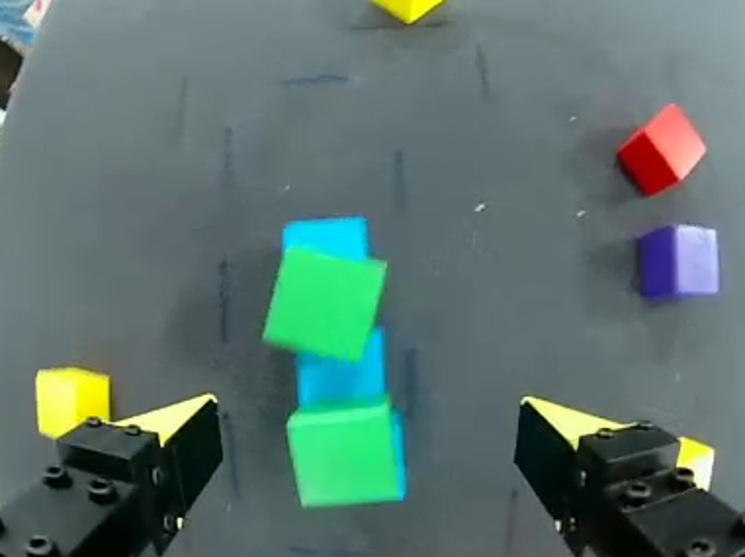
In a horizontally flipped copy of this photo, which side would the green cube at (323, 303) be on compared with the red cube at (663, 151), left or right? Right
Passing an item from the spot of the purple cube at (675, 253) to the spot of the green cube at (323, 303), which image direction does it move: right or left? Left
Poking the purple cube at (675, 253) so it moves away from the image's vertical centre line: left or right side? Left
